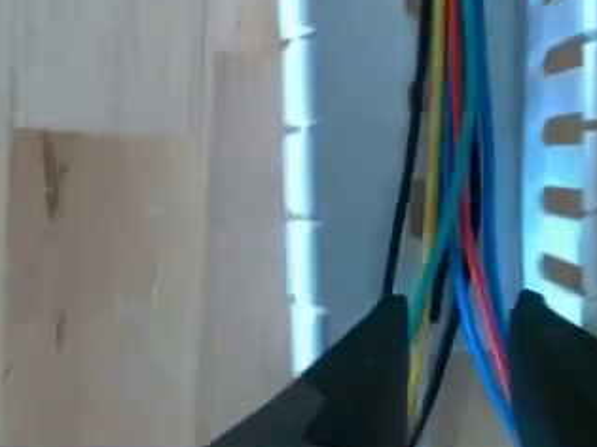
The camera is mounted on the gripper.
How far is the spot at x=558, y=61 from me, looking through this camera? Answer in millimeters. 128 mm
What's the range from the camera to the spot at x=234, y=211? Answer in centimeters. 14.3 cm
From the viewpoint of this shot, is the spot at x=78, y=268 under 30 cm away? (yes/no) yes
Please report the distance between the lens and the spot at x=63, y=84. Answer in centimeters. 14.3 cm
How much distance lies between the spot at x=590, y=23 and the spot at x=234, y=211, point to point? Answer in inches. 3.5 in
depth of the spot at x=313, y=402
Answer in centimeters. 6.7 cm
